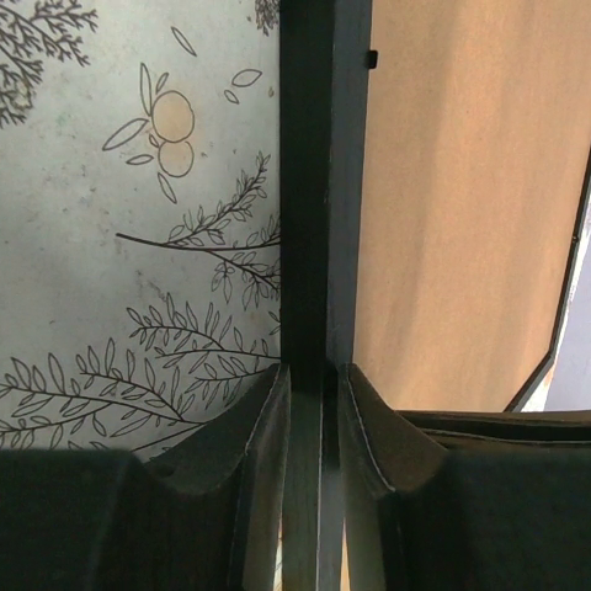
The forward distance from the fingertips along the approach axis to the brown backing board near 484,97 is 108mm.
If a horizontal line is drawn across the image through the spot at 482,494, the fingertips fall above it.
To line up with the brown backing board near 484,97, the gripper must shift right.
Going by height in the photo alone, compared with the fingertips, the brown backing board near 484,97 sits higher.
